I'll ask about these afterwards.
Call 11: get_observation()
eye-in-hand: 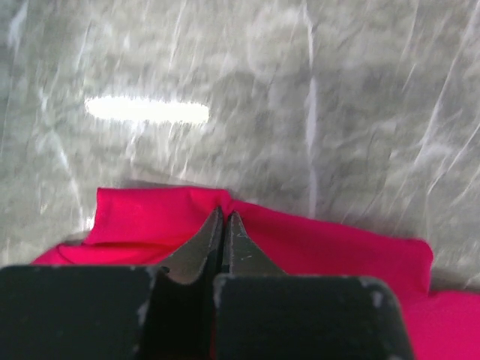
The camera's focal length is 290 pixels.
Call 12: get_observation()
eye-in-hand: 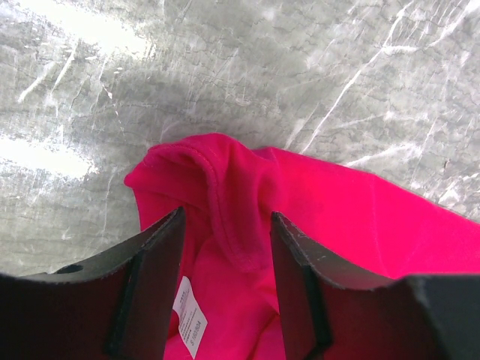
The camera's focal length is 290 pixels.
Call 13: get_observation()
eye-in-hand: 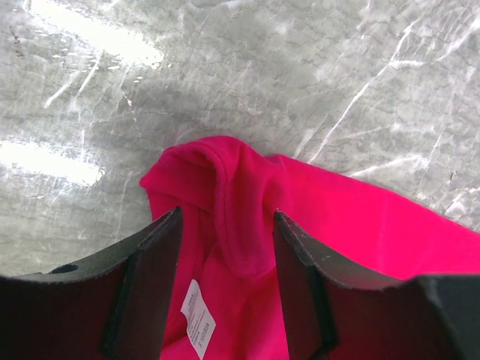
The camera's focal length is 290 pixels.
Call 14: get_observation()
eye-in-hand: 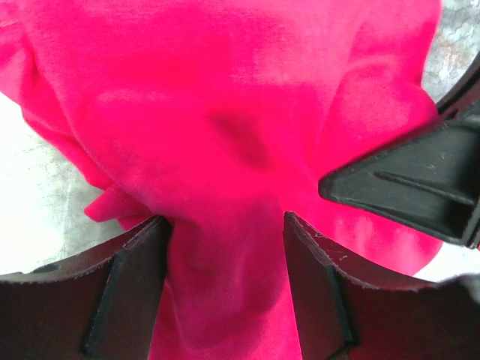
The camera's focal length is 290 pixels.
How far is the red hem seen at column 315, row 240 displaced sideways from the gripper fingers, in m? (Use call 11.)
Right: 0.046m

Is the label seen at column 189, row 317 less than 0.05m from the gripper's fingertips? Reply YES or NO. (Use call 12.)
NO

